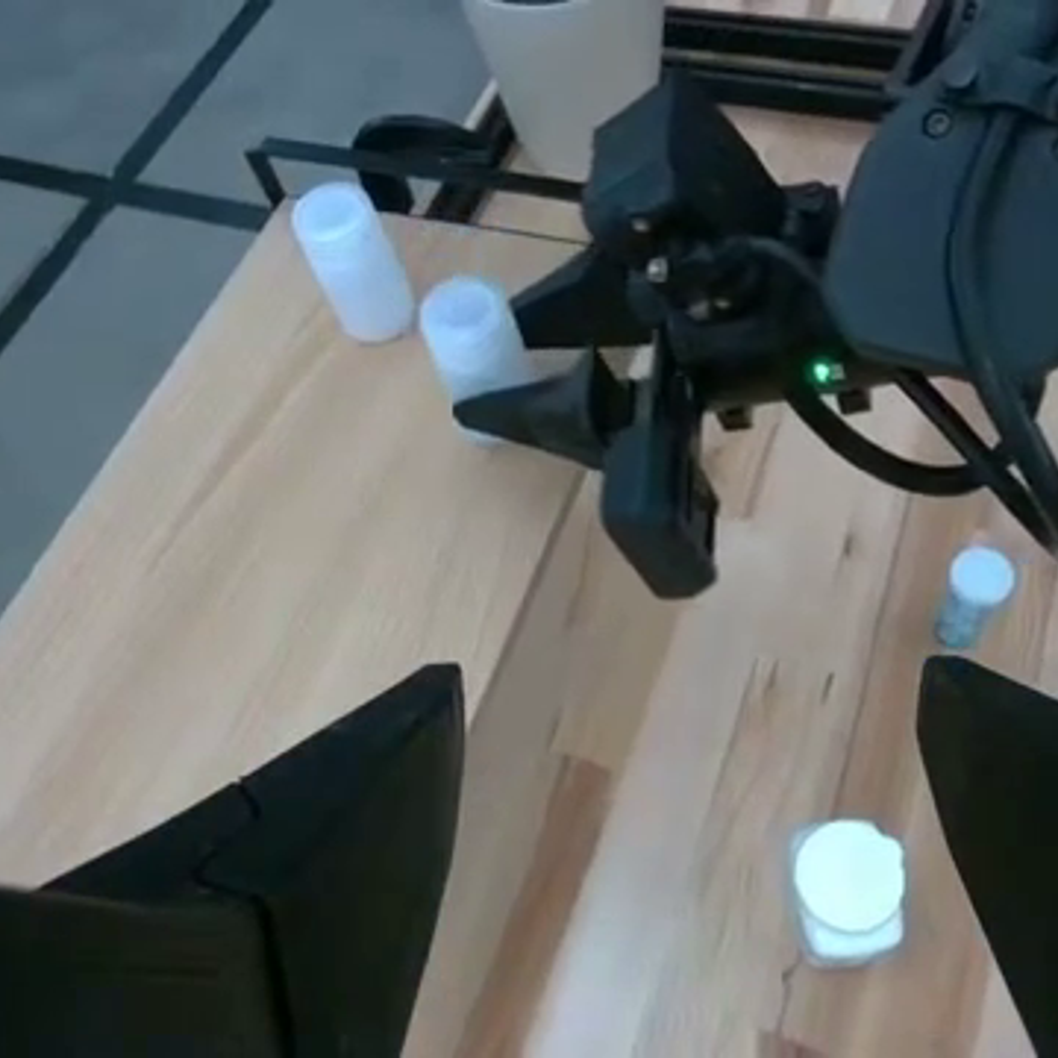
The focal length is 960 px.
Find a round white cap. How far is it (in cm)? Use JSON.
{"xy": [850, 862], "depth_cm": 34.8}
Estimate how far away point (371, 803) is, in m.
0.075
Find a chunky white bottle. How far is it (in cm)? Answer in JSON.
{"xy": [342, 236], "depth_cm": 36.5}
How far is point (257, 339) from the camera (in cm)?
42.3
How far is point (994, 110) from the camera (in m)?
0.203
